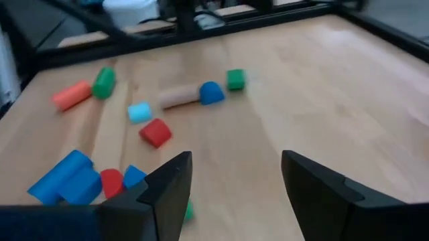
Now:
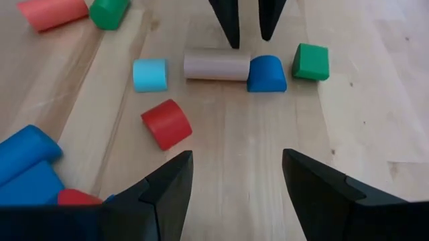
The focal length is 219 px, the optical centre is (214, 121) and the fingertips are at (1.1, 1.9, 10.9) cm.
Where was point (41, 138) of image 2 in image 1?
[82, 155]
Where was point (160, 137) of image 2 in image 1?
[154, 139]
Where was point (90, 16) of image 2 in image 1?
[93, 93]
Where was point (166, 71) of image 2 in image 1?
[149, 108]
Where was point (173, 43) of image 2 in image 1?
[150, 94]
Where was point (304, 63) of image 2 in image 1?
[231, 79]
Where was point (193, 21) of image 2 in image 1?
[160, 79]
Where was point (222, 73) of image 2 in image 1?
[184, 99]
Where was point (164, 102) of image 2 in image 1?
[153, 120]
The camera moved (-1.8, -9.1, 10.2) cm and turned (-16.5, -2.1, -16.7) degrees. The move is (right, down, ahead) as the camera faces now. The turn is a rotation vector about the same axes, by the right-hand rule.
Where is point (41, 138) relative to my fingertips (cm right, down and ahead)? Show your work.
Match in image 1: (82, 155)
Lens distortion: small
Corrected for the turn = (82, 155) rotated by (16.5, 2.1, 16.7) degrees = (95, 54)
Disparity in y = 54 - 138 = -84 px
Pixels from centre = 54 - 121 = -67 px
Depth = (focal length * move down - pixels from centre * move ahead) / disparity = (219 * (-9.1) - (-67) * 10.2) / (-84) = (-1992.9 - (-683.4)) / (-84) = -1309.5 / (-84) = 15.6 cm
Right of the camera ≈ -12.6 cm
Down from the camera ≈ 1.2 cm
Offset = (right, down, depth) - fingertips = (-12.6, 1.2, 15.6) - (1.1, 1.9, 10.9) = (-13.7, -0.7, 4.7) cm
Is that point where the fingertips would close? no
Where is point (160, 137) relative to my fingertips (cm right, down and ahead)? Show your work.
Match in image 1: (154, 139)
Lens distortion: small
Corrected for the turn = (154, 139) rotated by (16.5, 2.1, 16.7) degrees = (167, 59)
Disparity in y = 59 - 137 = -78 px
Pixels from centre = 59 - 121 = -62 px
Depth = (focal length * move down - pixels from centre * move ahead) / disparity = (219 * (-9.1) - (-62) * 10.2) / (-78) = (-1992.9 - (-632.4)) / (-78) = -1360.5 / (-78) = 17.4 cm
Right of the camera = (x - centre x) * depth / focal length = (160 - 214) * 17.4 / 219 = -4.3 cm
Down from the camera = (y - centre y) * depth / focal length = (137 - 121) * 17.4 / 219 = 1.3 cm
Offset = (right, down, depth) - fingertips = (-4.3, 1.3, 17.4) - (1.1, 1.9, 10.9) = (-5.4, -0.6, 6.5) cm
Is that point where the fingertips would close? no
